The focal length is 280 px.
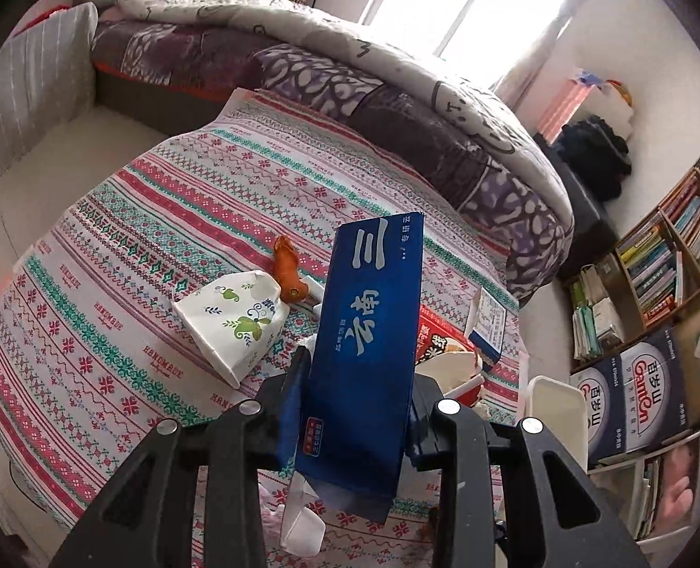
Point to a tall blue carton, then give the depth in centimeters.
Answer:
(369, 348), 9.4 centimeters

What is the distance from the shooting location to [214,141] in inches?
12.91

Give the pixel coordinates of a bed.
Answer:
[401, 100]

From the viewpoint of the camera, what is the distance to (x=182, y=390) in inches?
7.26

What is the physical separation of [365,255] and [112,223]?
290 millimetres

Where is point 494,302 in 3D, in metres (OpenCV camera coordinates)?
(0.199, 0.025, 0.352)

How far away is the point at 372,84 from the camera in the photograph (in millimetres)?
464

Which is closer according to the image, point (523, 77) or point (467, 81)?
point (467, 81)

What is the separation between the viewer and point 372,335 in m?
0.095

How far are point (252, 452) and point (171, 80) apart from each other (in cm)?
82.8

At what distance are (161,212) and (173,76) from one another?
0.557m

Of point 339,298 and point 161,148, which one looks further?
point 161,148

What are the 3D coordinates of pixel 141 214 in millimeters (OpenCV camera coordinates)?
(-228, -76, 240)

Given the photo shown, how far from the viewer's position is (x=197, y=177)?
292 mm

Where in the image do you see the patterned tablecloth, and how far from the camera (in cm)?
(126, 265), 20.9 cm

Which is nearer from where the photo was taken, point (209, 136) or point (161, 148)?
point (161, 148)

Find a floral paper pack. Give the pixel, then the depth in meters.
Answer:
(237, 320), 0.198 meters

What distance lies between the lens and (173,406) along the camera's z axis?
17.5 centimetres

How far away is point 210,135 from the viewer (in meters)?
0.330

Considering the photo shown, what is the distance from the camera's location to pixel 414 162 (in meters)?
0.473

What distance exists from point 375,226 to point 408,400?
2.70 inches

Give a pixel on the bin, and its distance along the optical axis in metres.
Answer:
(556, 411), 0.398 metres
